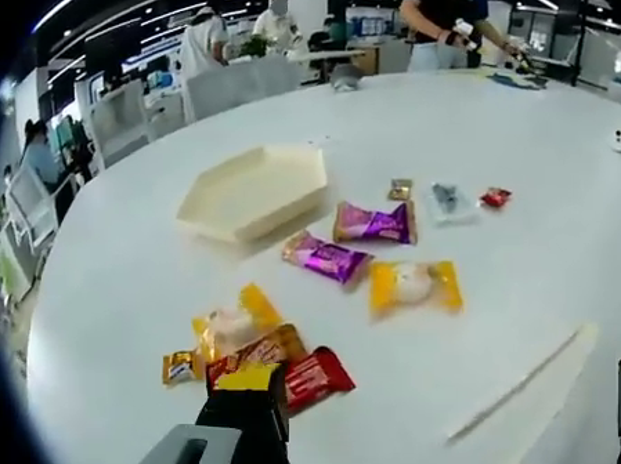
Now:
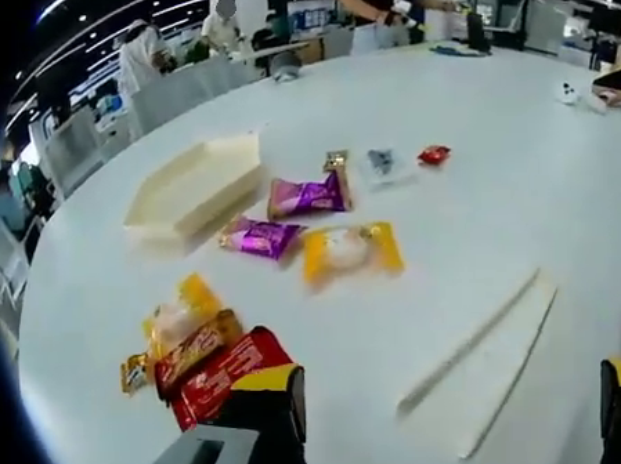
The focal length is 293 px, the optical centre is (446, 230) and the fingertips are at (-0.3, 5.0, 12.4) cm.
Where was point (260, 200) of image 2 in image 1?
[324, 218]
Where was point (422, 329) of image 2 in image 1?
[477, 368]
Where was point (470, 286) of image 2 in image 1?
[522, 333]
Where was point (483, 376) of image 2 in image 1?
[526, 415]
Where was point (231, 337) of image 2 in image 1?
[293, 353]
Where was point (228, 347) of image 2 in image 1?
[292, 363]
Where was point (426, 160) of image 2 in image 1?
[488, 202]
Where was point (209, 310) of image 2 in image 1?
[271, 322]
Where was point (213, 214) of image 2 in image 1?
[275, 225]
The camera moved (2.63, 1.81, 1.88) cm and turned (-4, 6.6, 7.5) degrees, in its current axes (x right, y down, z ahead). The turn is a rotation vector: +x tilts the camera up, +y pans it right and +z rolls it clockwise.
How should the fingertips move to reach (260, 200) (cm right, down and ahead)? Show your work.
Same point in image 1: (324, 218)
Lens distortion: too large to triangulate
Estimated depth ~ 26.1 cm
Right of the camera ~ -19.5 cm
Down from the camera ~ -3.1 cm
Offset = (right, down, depth) - fingertips = (-19.5, -3.1, 26.1) - (-0.3, 5.0, 12.4) = (-19.2, -8.1, 13.7) cm
Between the fingers? no
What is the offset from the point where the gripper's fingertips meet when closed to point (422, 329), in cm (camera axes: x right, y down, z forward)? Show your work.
Same point in image 1: (477, 368)
Lens distortion: too large to triangulate
Estimated depth ~ 17.3 cm
Right of the camera ~ -1.5 cm
Down from the camera ~ 6.1 cm
Offset = (right, down, depth) - fingertips = (-1.5, 6.1, 17.3) - (-0.3, 5.0, 12.4) = (-1.2, 1.1, 4.9) cm
Between the fingers? no
